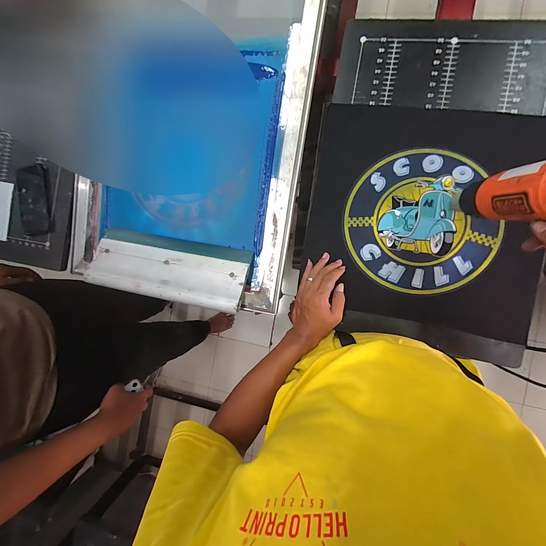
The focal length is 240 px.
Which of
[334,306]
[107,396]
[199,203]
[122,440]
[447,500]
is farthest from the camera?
[122,440]

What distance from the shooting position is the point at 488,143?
448mm

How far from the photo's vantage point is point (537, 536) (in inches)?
5.82

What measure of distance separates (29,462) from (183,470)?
0.347m

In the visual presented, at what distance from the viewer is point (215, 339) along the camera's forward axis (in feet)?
4.951

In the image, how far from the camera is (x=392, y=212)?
463 mm

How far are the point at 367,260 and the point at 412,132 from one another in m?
0.261

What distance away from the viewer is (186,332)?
116.5 cm

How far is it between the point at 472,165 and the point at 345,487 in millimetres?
533

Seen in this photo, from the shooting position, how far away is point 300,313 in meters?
0.451

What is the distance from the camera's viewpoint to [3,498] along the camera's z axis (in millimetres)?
378

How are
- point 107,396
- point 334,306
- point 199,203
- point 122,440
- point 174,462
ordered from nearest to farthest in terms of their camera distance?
point 174,462
point 334,306
point 199,203
point 107,396
point 122,440

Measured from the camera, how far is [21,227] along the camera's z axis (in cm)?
59.3

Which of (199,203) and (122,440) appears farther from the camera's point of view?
(122,440)

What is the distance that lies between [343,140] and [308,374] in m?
0.447

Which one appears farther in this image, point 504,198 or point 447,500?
point 504,198

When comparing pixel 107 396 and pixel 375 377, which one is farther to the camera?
pixel 107 396

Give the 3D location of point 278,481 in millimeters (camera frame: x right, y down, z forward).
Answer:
(4, 166, 197)

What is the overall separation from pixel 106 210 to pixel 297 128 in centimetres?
44.2

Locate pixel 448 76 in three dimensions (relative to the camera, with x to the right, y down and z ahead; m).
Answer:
(0.322, -0.360, 0.449)

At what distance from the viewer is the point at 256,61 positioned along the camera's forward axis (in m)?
0.452

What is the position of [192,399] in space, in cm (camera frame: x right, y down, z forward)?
(-50.0, 78.5, 151.8)

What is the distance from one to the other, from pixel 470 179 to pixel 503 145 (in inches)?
3.32
